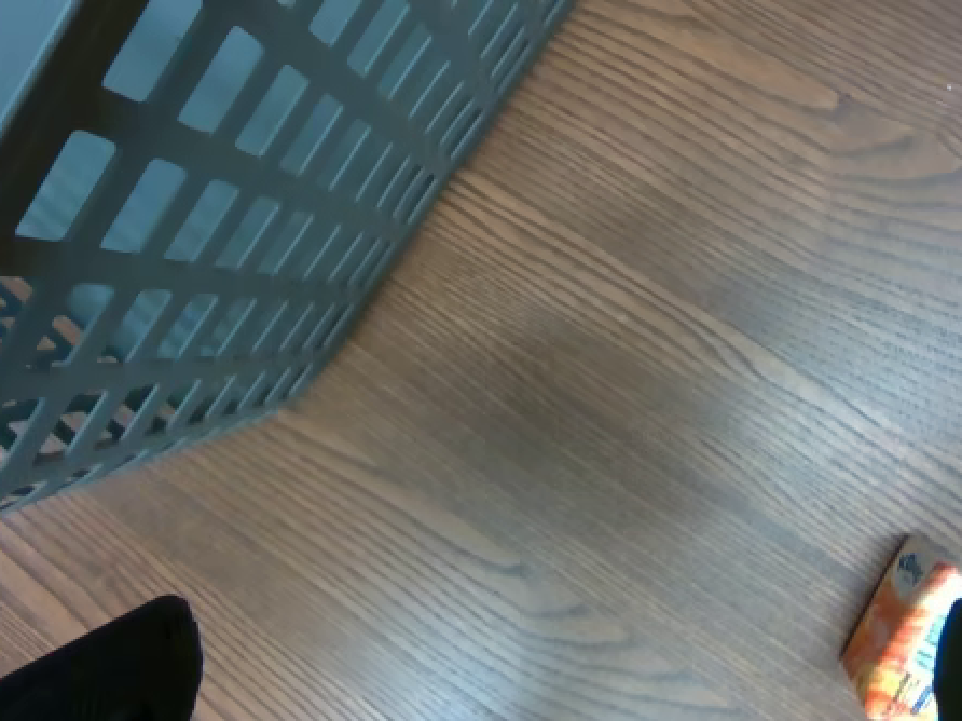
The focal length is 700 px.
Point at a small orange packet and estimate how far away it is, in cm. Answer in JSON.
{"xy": [891, 648], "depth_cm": 29.7}
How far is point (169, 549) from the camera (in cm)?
41.2
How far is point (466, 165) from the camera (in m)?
0.371
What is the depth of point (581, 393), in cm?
36.6
